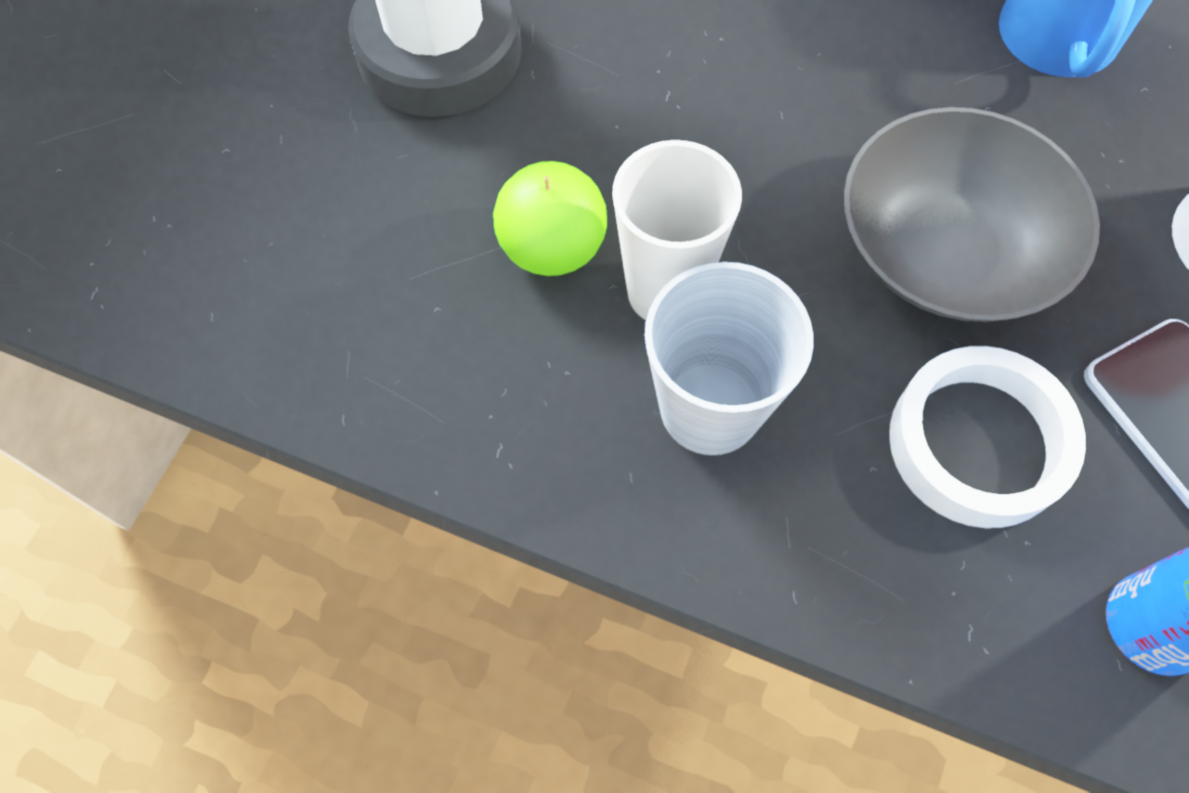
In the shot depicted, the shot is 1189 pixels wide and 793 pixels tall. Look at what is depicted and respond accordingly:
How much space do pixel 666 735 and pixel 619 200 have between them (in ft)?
2.92

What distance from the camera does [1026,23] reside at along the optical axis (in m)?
0.65

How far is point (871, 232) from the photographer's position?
23.88 inches

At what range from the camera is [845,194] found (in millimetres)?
582

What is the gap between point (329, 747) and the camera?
4.042ft

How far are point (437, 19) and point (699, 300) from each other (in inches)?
9.75

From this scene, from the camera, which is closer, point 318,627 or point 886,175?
point 886,175

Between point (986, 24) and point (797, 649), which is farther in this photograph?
point (986, 24)

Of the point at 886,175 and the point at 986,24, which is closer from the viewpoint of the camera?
the point at 886,175

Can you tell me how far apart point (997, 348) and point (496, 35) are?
1.183 ft

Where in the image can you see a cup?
(725,353)

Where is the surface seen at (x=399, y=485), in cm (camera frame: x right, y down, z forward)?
(-10.8, 4.9, 55.9)

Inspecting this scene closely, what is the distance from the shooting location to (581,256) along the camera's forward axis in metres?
0.58

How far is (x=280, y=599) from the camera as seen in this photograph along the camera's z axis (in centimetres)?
130.5

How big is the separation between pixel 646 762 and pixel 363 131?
2.834 feet

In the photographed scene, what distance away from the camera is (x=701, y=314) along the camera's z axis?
538 mm

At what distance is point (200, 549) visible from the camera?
1.33 metres

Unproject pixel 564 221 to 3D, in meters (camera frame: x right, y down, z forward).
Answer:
(-0.017, -0.098, 0.561)
